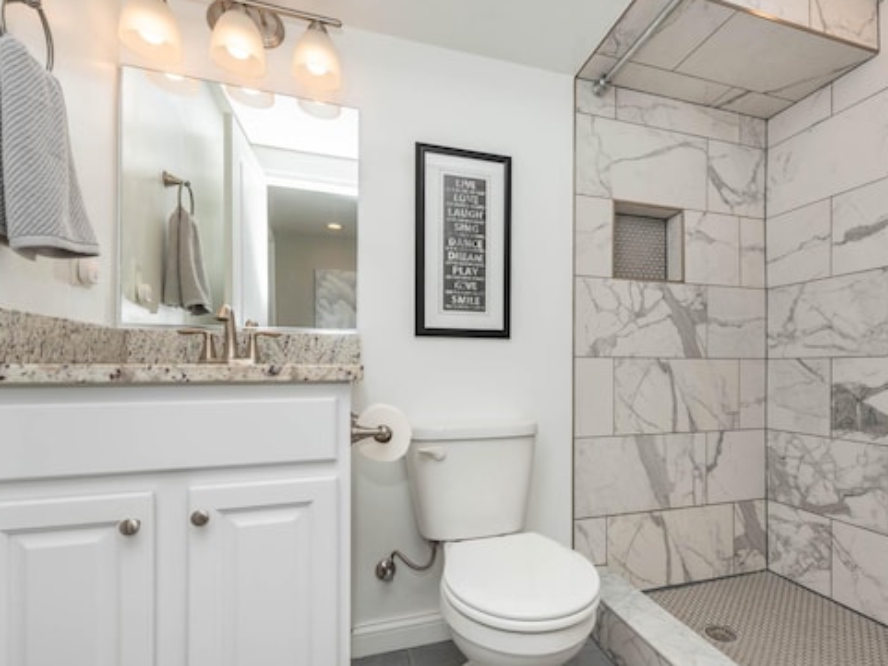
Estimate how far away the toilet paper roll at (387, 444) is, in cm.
132.6
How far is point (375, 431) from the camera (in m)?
1.306
